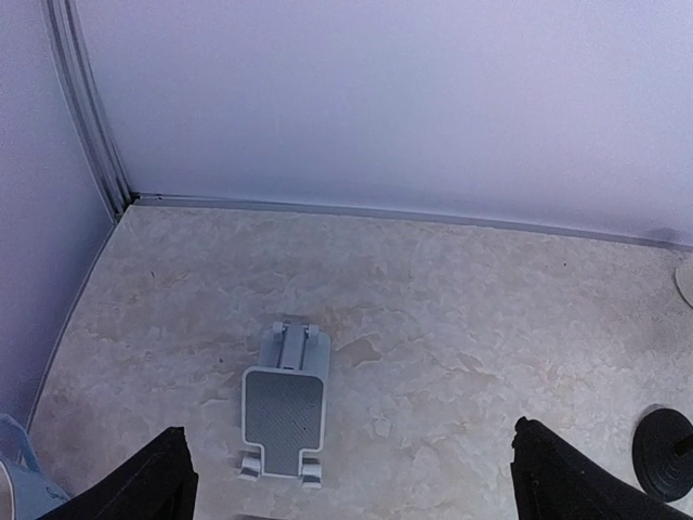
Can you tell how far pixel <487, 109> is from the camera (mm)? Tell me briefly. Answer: Roughly 409 millimetres from the viewpoint.
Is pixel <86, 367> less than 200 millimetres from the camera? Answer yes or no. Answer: No.
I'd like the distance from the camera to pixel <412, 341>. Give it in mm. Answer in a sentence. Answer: Pixel <412, 341> sits about 378 millimetres away.
